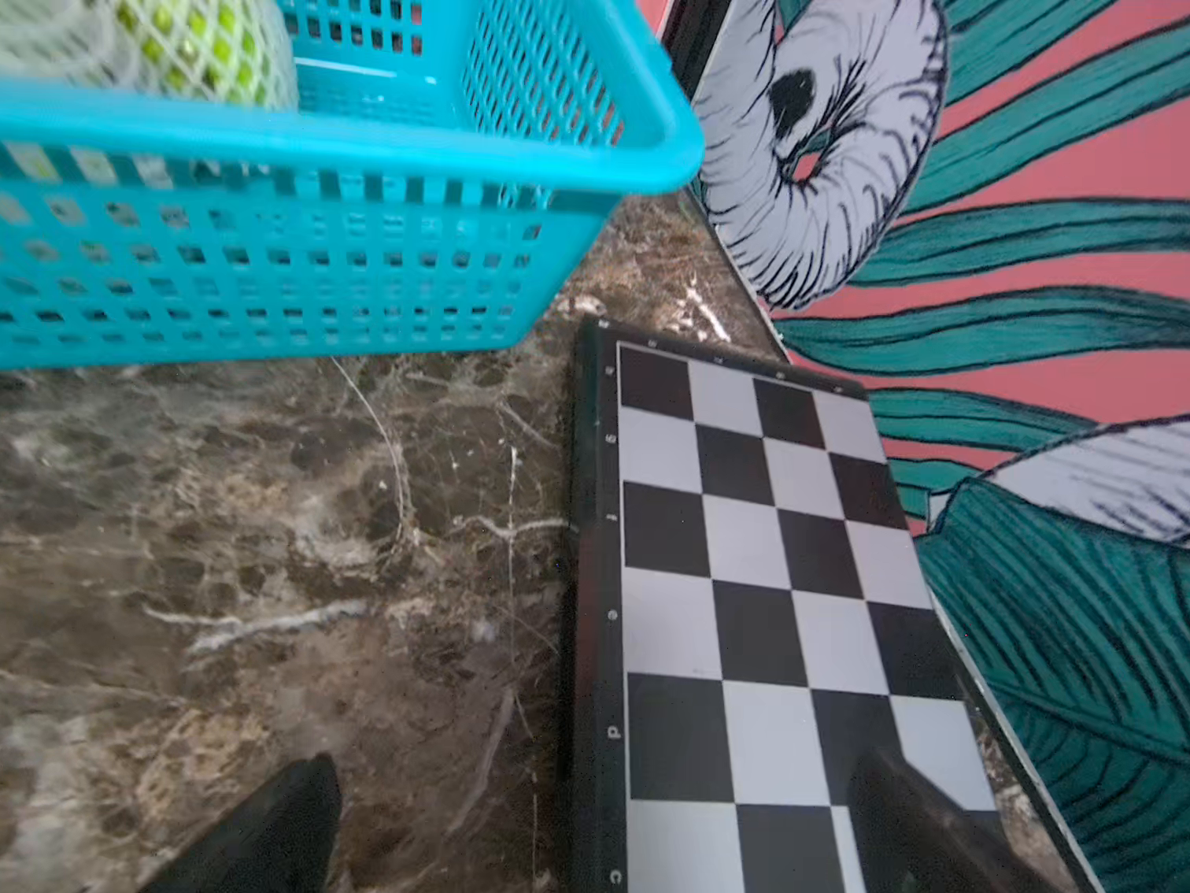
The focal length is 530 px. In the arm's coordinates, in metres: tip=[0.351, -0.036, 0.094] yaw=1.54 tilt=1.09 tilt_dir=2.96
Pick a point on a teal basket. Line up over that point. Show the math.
Teal basket: pixel (59, 227)
Spot straight below the gripper: (511, 823)
Offset right in the image ≈ -0.135 m
Offset up in the image ≈ 0.109 m
Image right, in the arm's axes = (cos(yaw), sin(yaw)) = (cos(1.54), sin(1.54)) = (0.031, 1.000)
Image up, in the arm's axes = (-sin(yaw), cos(yaw)) = (-1.000, 0.031)
Move = offset right · image right + offset up · image up = -0.135 · (0.031, 1.000) + 0.109 · (-1.000, 0.031) = (-0.113, -0.132) m
New position = tip + move = (0.351, -0.036) + (-0.113, -0.132) = (0.238, -0.168) m
Length of the move = √((-0.113)² + (-0.132)²) = 0.174 m
Lined up to begin with (within 0.02 m)? 0.174 ≥ 0.02, so no
